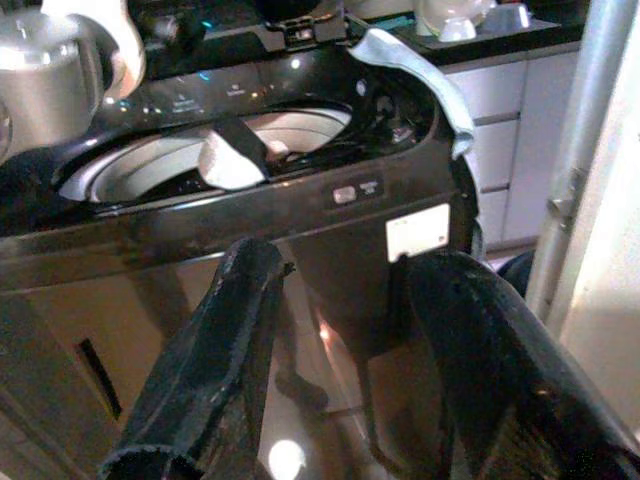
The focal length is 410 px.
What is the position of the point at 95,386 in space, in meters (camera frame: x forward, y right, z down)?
(0.451, -0.254, 0.169)

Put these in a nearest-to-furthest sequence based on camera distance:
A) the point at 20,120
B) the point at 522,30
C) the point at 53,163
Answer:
the point at 20,120 → the point at 53,163 → the point at 522,30

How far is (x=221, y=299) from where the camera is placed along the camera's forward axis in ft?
0.238

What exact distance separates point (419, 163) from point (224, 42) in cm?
42.1

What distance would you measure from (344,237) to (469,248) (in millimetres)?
166

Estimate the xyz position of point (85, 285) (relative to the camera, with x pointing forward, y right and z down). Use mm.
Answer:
(376, -221, 46)

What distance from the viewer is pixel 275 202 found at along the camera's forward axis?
1.210 feet

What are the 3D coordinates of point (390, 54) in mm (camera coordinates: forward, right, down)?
(467, 81, -212)

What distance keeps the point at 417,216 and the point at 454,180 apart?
52 millimetres

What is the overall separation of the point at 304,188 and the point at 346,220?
0.175ft

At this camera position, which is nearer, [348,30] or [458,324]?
[458,324]

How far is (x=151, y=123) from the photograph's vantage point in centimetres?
67.7

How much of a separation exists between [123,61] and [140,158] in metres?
0.466

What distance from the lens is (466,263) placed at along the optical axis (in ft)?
0.279

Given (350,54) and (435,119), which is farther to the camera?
(350,54)

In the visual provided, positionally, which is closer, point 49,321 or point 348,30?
point 49,321

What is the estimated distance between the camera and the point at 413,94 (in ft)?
1.410

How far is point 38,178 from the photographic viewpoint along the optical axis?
0.501 m

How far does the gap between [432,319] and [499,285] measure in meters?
0.017

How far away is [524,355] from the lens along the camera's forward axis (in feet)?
0.204

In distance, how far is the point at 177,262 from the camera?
1.229 ft

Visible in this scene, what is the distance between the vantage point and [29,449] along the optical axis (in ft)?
1.670

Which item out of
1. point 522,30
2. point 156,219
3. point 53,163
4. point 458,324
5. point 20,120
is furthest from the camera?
point 522,30
